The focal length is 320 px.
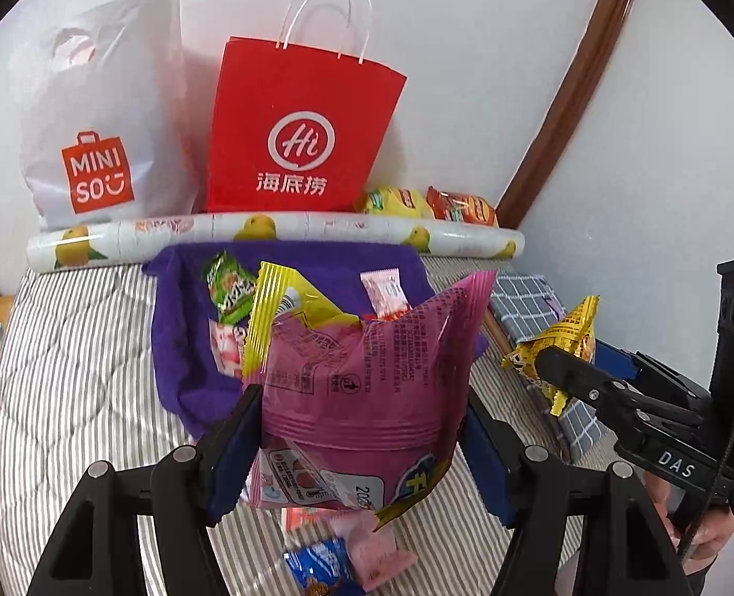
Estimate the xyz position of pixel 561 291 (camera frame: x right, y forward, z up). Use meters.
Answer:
(0.465, 0.665, 0.017)

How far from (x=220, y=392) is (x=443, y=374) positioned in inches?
8.42

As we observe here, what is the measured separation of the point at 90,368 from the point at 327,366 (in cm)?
31.1

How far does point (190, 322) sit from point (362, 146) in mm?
307

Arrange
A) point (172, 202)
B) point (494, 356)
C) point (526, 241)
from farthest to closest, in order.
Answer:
point (526, 241) > point (494, 356) > point (172, 202)

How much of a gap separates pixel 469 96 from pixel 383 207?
0.294 meters

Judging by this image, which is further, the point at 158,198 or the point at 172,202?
the point at 172,202

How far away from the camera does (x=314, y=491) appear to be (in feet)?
0.310

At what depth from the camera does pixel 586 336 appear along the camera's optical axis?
15.1 cm

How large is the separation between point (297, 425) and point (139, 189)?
0.355m

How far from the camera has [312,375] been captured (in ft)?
0.291

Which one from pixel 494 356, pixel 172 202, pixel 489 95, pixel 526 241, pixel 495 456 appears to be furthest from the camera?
pixel 526 241

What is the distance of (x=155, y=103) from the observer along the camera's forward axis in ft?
0.759

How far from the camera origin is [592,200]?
0.566 m

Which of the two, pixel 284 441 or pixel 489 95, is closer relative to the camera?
pixel 284 441

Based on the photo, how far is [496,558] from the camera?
0.233 meters

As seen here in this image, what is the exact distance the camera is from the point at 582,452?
33.5 centimetres

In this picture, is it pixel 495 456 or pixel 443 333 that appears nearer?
pixel 495 456

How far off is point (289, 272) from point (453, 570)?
310 mm

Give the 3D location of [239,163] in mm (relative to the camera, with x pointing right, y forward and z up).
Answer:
(-158, 354, 169)

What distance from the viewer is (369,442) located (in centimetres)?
8.5

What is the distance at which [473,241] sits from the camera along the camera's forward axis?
563mm

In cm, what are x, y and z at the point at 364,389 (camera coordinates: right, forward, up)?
(-0.1, 8.8, -2.6)
